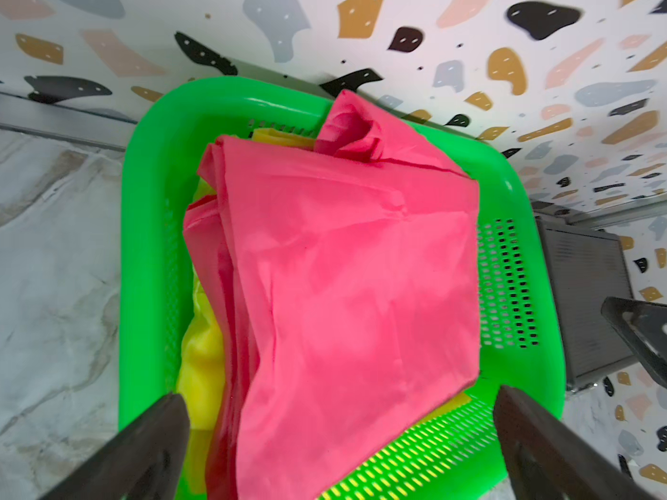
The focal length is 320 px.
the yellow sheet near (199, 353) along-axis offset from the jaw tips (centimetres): 7.6
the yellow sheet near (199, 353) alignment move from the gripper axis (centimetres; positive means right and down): [-8.5, 6.4]
